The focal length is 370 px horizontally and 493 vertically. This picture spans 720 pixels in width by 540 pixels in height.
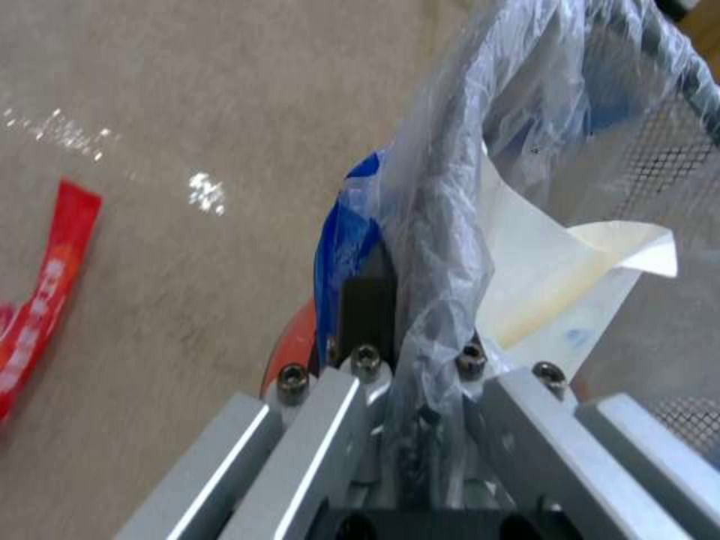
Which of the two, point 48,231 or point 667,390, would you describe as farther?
point 48,231

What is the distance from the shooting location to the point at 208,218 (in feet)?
1.550

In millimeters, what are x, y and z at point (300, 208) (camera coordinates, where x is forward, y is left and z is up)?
(529, 85, 64)

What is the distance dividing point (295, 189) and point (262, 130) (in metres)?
0.087

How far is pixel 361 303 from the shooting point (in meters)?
0.110

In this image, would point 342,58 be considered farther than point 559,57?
Yes

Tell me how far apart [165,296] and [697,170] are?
45.8cm

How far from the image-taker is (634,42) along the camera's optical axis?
0.142m

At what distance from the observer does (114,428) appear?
0.364 m

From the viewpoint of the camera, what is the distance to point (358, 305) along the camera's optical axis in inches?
4.35

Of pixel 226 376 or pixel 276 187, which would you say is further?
pixel 276 187

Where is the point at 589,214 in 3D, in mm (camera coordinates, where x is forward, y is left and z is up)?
(190, -119, 21)

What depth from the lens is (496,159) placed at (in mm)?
165

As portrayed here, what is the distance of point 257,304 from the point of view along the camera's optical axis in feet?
1.510

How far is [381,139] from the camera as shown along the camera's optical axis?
635 millimetres

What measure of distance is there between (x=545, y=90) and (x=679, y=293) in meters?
0.106

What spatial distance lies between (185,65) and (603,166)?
54.8cm

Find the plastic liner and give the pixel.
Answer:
(443, 224)
